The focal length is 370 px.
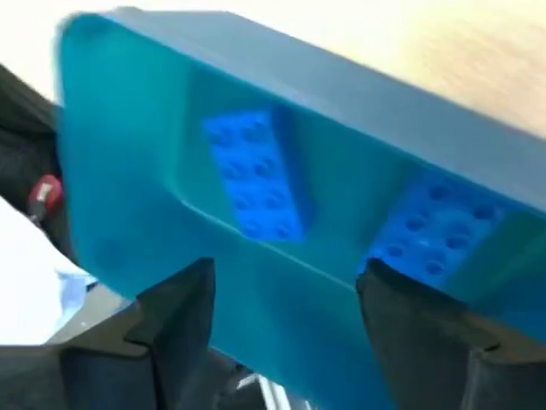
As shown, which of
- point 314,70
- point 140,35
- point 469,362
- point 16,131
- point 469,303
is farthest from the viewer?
point 16,131

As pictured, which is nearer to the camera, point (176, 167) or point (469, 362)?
point (469, 362)

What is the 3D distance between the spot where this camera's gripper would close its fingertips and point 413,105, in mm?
65

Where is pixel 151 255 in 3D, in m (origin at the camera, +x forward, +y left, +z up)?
(0.188, 0.063, -0.026)

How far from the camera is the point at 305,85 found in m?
0.101

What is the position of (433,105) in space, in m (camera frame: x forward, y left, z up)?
(0.125, -0.053, 0.033)

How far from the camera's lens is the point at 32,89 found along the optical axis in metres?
0.215

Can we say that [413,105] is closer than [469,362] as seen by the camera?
No

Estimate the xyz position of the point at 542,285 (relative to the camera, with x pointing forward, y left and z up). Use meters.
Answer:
(0.158, -0.112, -0.033)

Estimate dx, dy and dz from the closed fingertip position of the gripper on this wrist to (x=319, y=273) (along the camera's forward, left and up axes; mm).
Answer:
(105, -22, -20)

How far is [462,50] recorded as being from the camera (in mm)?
129

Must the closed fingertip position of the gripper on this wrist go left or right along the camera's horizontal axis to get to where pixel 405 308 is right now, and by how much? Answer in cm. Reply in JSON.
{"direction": "right", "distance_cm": 2.4}

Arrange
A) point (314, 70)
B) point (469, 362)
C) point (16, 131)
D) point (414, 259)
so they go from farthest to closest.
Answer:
point (16, 131) > point (414, 259) > point (314, 70) > point (469, 362)

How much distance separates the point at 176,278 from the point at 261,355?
0.103 metres

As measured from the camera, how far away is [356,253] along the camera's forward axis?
197mm

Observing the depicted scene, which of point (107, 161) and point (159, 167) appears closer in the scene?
point (107, 161)

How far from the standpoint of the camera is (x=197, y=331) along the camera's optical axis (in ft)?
0.266

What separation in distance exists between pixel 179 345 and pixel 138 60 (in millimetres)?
112

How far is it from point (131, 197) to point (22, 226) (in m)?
0.511

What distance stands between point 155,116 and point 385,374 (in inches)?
5.62

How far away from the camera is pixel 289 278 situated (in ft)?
0.683

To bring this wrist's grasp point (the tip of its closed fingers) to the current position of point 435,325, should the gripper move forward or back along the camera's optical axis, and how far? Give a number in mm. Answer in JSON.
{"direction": "back", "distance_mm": 39}

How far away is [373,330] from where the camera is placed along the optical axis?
0.313ft

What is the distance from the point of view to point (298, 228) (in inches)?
6.97

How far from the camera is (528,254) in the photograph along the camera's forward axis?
162mm

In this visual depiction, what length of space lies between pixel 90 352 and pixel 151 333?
2.3 cm

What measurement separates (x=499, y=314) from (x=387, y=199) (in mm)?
75
